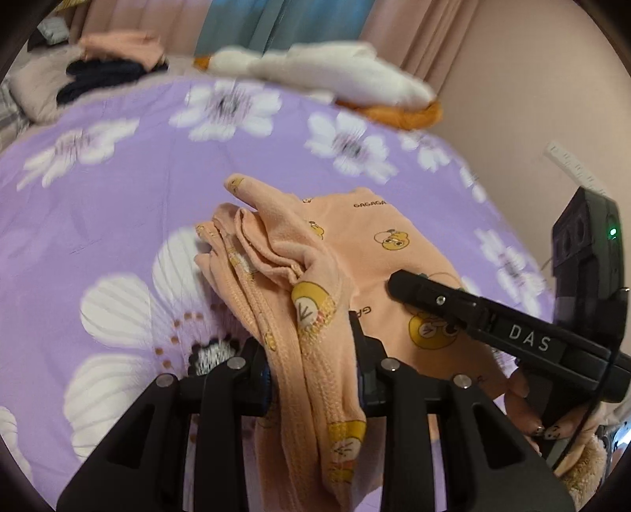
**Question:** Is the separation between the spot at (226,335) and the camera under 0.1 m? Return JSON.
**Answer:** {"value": false}

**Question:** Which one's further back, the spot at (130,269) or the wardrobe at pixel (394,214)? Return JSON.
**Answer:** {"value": null}

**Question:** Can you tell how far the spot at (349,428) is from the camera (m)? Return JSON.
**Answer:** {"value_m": 0.067}

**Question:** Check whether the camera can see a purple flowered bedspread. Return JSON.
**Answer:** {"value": true}

